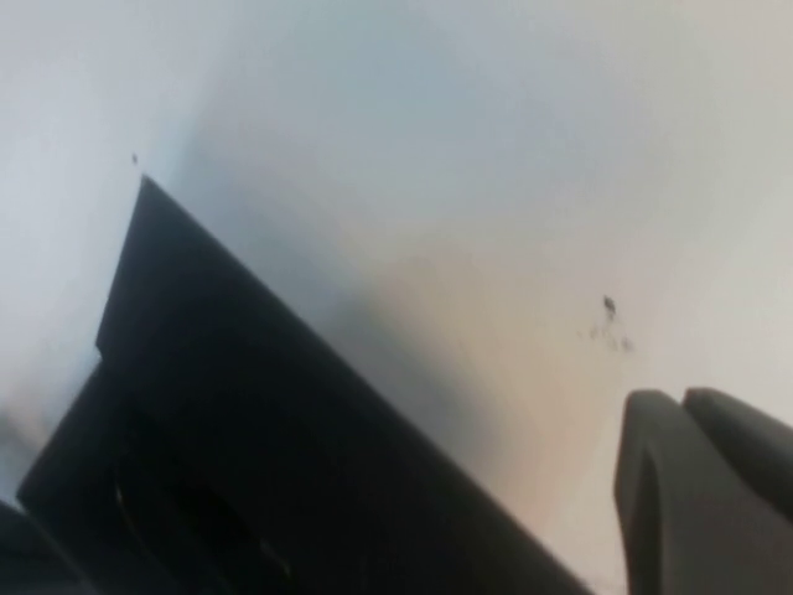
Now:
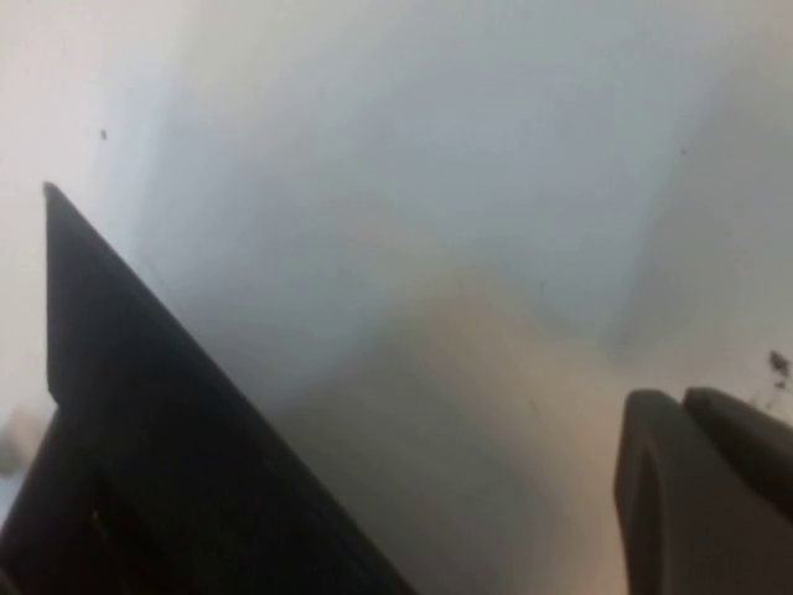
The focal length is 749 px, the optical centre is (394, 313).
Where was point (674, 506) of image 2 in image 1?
on the gripper
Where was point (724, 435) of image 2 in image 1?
on the gripper
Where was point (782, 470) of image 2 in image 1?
on the gripper
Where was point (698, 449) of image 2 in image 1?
on the gripper
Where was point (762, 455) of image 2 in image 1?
on the gripper
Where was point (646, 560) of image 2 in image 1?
on the gripper
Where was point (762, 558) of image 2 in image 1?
on the gripper
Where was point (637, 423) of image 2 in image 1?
on the gripper
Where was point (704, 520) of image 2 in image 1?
on the gripper
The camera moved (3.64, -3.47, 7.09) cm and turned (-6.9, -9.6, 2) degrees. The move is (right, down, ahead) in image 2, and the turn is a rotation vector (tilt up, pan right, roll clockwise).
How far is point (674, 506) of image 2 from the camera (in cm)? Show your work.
In image 1: it moves with the camera, so can't triangulate
Depth by eye ≈ 8.2 cm
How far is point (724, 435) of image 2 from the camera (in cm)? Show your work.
In image 1: it moves with the camera, so can't triangulate
Depth by eye ≈ 10.0 cm
